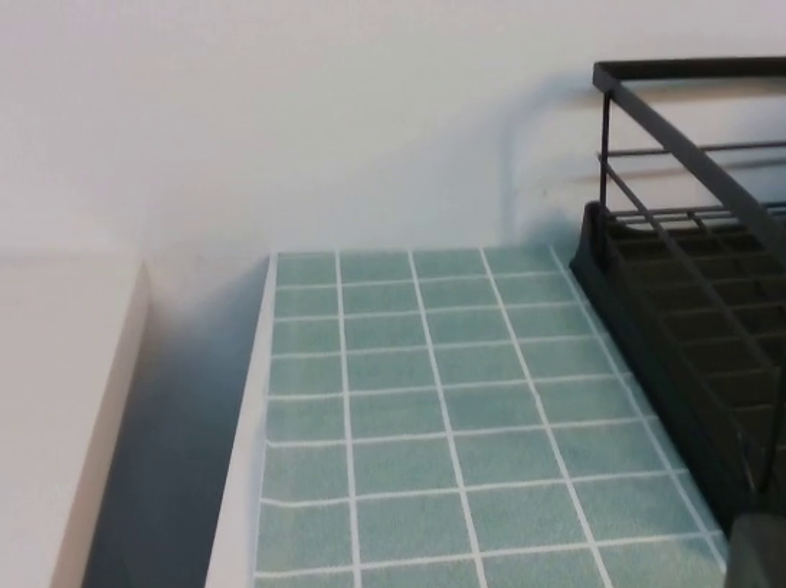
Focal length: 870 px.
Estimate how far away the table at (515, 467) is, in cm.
40.7
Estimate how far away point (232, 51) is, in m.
0.55
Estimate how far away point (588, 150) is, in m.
0.60
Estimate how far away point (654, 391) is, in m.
0.46
